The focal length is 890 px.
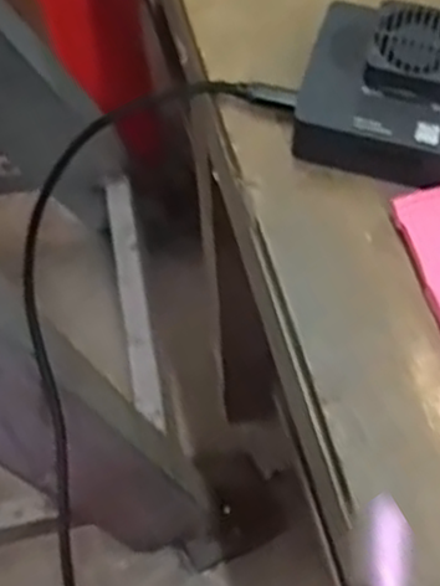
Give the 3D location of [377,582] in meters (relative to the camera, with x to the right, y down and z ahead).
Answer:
(0.051, 0.094, 0.293)

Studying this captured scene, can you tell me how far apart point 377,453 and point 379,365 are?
35 millimetres

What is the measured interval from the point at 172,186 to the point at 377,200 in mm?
723

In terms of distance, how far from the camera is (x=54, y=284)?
1163 mm

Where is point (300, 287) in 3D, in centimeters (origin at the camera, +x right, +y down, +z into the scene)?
(3.5, -0.3, 38.1)

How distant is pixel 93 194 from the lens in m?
1.077

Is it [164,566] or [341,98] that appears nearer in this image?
[341,98]

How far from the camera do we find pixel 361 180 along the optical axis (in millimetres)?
401

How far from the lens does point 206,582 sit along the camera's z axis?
1004 millimetres

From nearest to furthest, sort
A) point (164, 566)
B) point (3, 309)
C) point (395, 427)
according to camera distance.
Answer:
1. point (395, 427)
2. point (3, 309)
3. point (164, 566)

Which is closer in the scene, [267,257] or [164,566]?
[267,257]

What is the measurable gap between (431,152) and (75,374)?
1.369ft

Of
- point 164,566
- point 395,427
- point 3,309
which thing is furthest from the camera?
point 164,566

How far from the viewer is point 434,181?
382 millimetres

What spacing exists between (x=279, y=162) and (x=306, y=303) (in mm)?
69

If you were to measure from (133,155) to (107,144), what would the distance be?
82 mm

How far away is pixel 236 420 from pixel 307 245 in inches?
27.54

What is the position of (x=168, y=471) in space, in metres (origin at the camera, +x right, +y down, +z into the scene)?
(-0.046, 0.166, 0.868)

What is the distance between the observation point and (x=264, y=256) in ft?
1.288

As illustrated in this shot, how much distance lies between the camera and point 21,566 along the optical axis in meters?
1.020

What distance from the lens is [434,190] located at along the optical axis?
0.381 m

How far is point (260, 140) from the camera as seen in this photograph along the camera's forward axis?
40.5 cm
